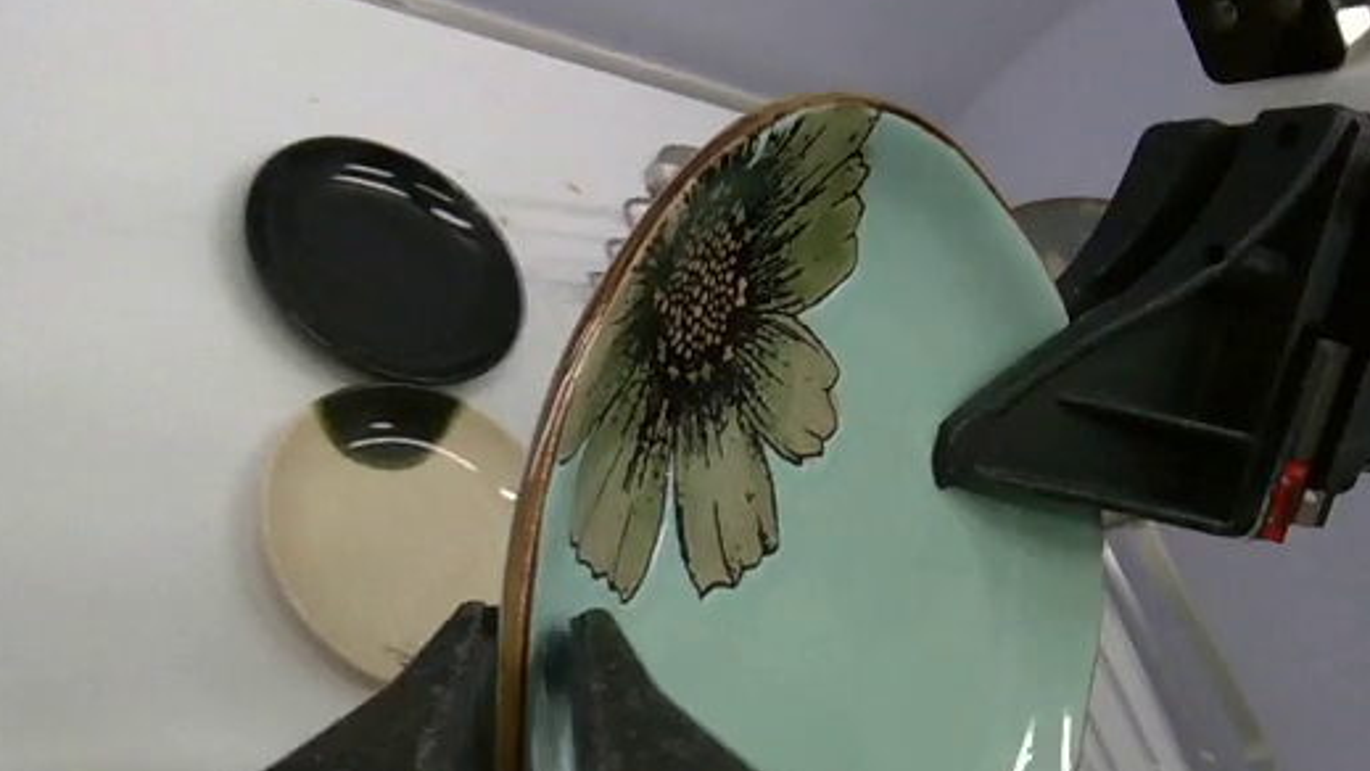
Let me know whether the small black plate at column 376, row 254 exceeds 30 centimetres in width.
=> No.
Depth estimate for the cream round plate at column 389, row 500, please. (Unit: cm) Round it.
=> 47 centimetres or so.
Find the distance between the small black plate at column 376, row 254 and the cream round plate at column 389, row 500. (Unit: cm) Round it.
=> It's about 14 centimetres.
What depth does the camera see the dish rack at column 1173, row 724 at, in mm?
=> Maybe 768 millimetres.
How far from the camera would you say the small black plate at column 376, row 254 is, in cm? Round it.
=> 53 centimetres.
